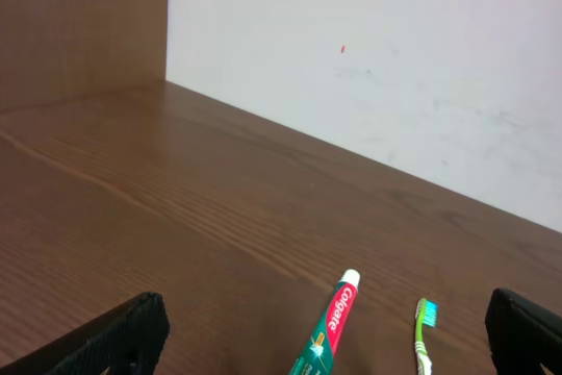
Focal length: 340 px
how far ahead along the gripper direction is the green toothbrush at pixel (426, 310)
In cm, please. approx. 17.3 cm
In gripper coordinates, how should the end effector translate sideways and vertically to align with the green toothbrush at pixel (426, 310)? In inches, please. right by 4.2 in and down by 7.1 in
